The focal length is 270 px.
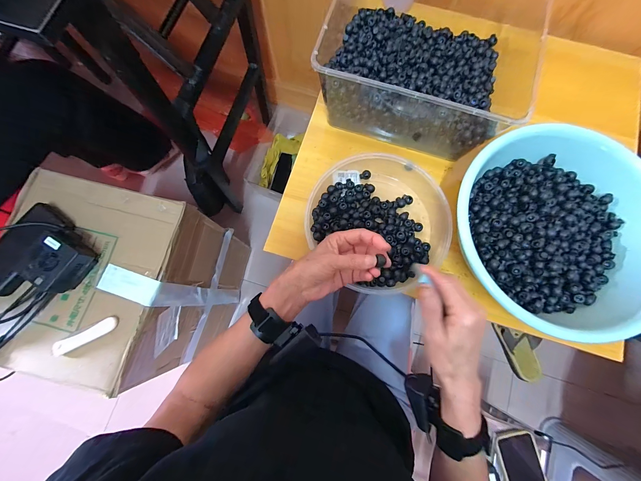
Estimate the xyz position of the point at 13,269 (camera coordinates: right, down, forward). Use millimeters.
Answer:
(-471, 45, 415)

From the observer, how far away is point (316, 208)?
44.1cm

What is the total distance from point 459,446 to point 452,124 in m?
0.418

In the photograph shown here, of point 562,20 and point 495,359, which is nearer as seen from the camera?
point 562,20

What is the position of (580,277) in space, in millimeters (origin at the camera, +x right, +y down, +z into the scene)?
(388, 56, 404)

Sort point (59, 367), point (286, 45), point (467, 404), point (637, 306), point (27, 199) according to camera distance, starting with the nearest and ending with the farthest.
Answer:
point (467, 404)
point (637, 306)
point (59, 367)
point (27, 199)
point (286, 45)

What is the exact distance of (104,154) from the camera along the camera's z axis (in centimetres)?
86.4

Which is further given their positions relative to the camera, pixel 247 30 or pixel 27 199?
pixel 247 30

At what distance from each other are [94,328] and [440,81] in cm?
69.7

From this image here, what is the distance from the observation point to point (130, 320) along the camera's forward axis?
0.438 meters

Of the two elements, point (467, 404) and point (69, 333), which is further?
point (69, 333)

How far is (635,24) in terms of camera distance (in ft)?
1.718

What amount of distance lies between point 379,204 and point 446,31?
1.183 ft

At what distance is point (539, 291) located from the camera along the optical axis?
397mm

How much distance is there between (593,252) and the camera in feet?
1.332

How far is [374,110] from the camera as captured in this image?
42.1 cm

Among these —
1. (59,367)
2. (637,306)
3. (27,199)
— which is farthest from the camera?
(27,199)

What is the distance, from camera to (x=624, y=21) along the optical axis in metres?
0.525

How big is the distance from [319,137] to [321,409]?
0.433 m

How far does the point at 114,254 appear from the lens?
0.472 meters

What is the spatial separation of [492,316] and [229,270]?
2.876ft

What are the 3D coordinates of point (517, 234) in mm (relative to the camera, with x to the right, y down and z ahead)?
(298, -9, 408)

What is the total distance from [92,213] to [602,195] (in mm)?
860
